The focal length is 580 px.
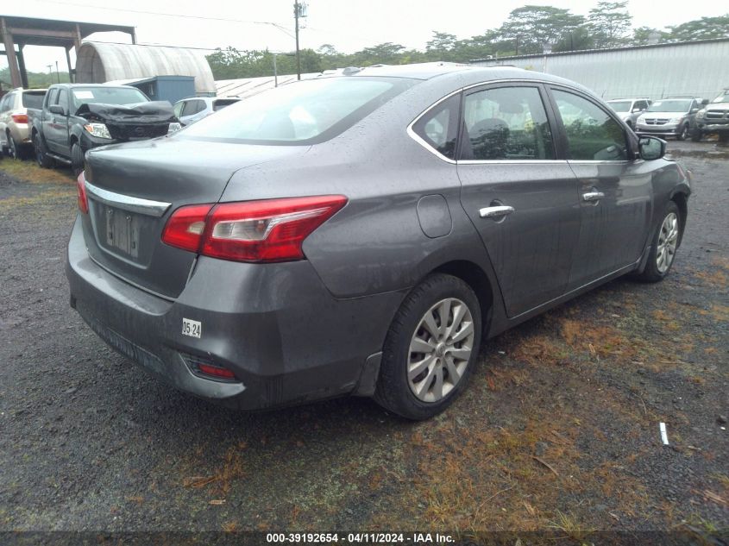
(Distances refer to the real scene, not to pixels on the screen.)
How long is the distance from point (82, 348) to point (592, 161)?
331 cm

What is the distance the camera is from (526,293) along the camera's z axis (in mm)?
3141

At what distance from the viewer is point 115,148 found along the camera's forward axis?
9.16ft

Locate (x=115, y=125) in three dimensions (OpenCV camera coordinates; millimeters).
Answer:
(-3857, -2282, 8984)

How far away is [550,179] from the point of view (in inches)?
125

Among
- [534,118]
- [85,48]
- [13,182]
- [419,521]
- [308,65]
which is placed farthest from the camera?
[308,65]

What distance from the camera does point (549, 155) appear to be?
330 centimetres

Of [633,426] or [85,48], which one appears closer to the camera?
[633,426]

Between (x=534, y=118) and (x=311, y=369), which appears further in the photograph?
(x=534, y=118)

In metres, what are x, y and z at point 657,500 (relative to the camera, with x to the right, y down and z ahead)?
(1.12, 0.87, 2.21)

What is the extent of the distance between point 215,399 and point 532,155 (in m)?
2.13

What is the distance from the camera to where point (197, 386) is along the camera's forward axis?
84.7 inches

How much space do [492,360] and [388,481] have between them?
1283mm

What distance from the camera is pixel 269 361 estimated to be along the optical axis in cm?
208

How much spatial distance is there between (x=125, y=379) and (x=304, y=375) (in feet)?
4.62

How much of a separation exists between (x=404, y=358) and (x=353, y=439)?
456mm

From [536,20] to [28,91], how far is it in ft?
235

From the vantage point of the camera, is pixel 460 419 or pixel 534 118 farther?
pixel 534 118

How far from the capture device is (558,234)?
322 centimetres

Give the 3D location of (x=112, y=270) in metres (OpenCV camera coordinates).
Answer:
(-1.11, -0.01, 2.55)

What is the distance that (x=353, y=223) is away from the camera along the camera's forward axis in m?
2.20

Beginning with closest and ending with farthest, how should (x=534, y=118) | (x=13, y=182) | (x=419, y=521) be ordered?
(x=419, y=521)
(x=534, y=118)
(x=13, y=182)

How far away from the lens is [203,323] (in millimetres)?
2057
